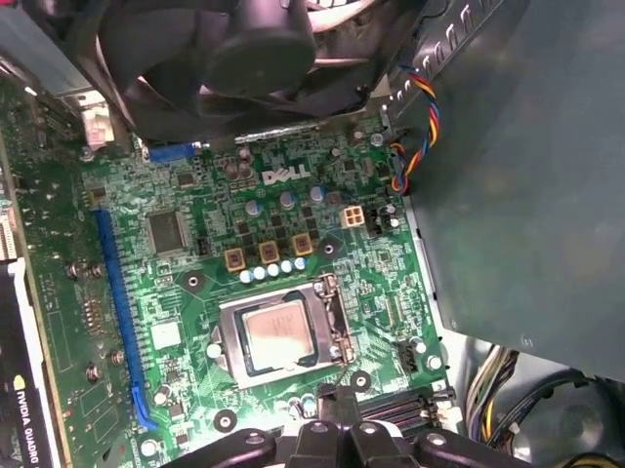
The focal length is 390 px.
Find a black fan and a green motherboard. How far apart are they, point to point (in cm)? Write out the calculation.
Black fan: pixel (191, 68), depth ≈ 12.2 cm
Green motherboard: pixel (209, 285), depth ≈ 20.7 cm
Offset across the image ≈ 8.1 cm
Depth offset = 20.7 − 12.2 = 8.5 cm
Straight-line distance = √(offset across the image² + depth offset²) = √(8.1² + 8.5²) = 11.7 cm
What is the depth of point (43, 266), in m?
0.134
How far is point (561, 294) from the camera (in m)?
0.133
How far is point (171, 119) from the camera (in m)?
0.146
